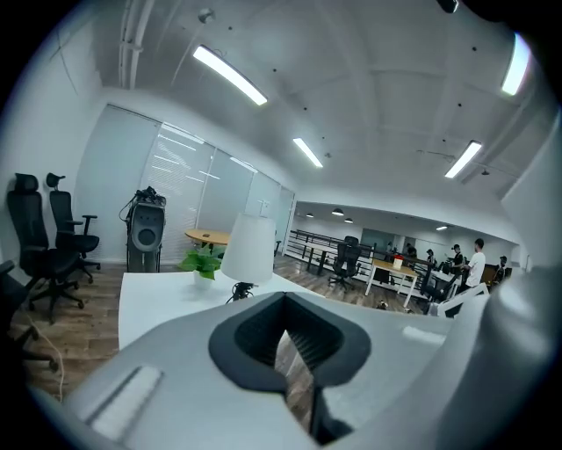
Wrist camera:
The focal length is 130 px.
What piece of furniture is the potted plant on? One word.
Table
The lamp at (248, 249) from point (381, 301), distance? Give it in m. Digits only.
2.82
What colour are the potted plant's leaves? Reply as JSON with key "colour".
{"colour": "green"}
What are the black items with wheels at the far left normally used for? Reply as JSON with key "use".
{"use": "sitting"}
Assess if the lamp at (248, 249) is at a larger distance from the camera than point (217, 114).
no
